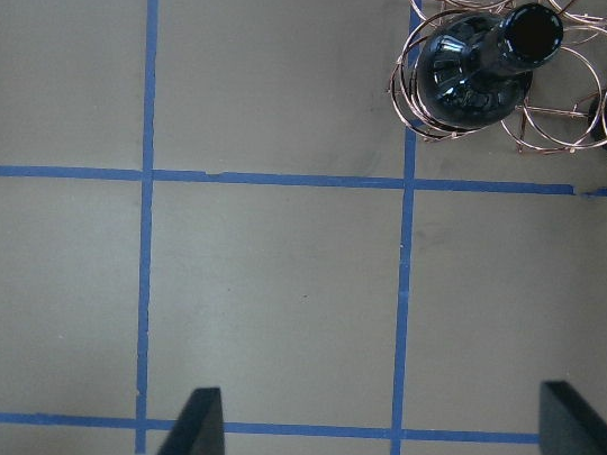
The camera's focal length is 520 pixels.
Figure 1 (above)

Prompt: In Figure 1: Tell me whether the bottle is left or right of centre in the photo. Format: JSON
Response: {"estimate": "right"}

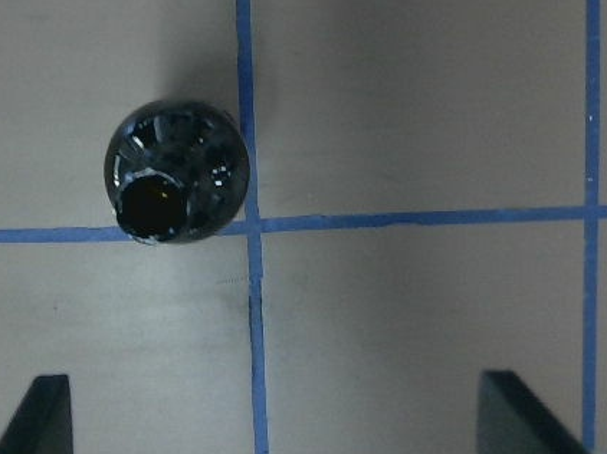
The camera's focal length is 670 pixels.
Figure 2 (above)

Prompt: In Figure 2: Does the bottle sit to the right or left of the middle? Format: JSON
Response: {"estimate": "left"}

